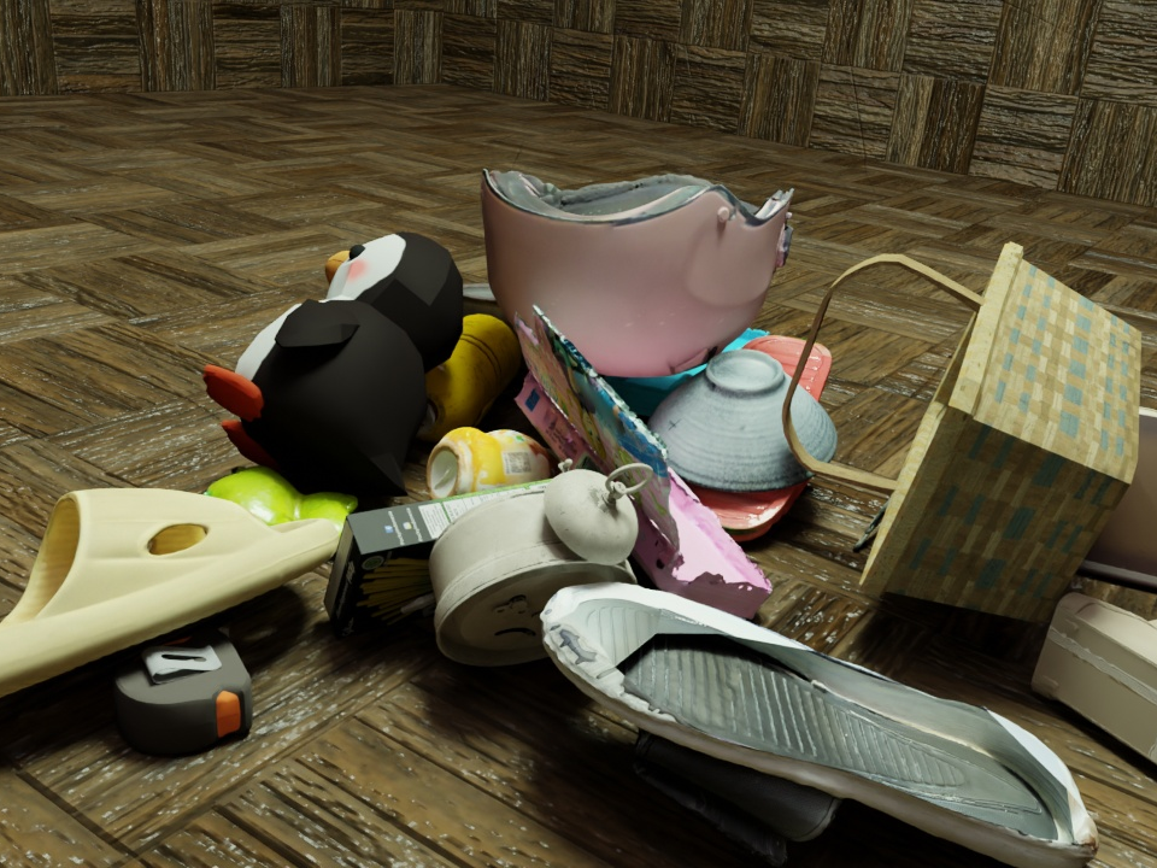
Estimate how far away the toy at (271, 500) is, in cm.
69.1
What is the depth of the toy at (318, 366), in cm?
75.3
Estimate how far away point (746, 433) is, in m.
0.75
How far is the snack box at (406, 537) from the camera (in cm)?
61.5
